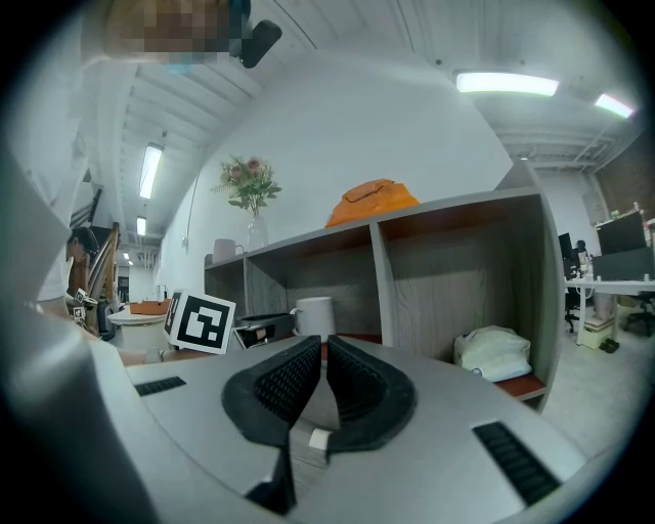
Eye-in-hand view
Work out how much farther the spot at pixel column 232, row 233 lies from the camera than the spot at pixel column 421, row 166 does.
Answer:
39.3 centimeters
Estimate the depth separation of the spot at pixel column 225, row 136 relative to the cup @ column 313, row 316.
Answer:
71.3 centimeters
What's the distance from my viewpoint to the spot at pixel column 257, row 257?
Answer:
35.7 centimeters
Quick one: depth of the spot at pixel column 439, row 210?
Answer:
17.0 centimeters
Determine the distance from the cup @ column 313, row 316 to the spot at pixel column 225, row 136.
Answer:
167.3 centimeters
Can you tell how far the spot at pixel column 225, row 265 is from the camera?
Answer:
43.0 centimeters
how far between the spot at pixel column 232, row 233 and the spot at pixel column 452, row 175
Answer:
86.4 centimeters
